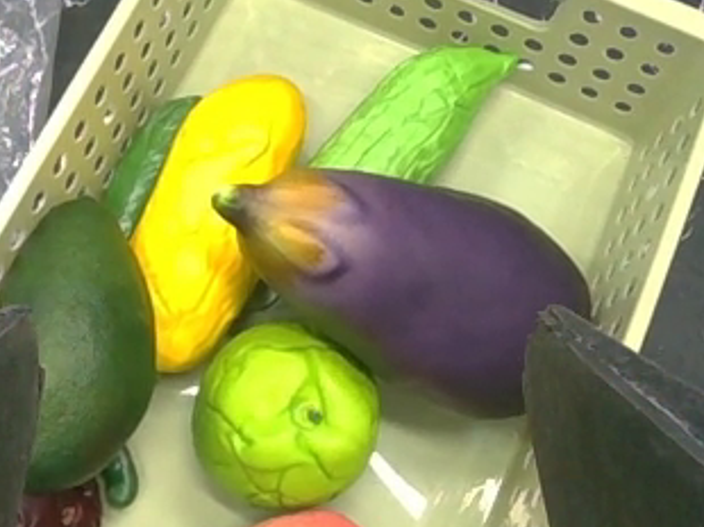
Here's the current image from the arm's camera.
With respect to the bumpy green cucumber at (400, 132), is the wrinkled green round fruit at (287, 398) on the right or the left as seen in the photo?
left
Is the wrinkled green round fruit at (287, 398) narrow enough to go between the gripper's fingers at their full opening of 5 in? Write 1 for yes and 0 for no.
1
Tell me if the wrinkled green round fruit at (287, 398) is up or down from the bumpy green cucumber in this photo.
down
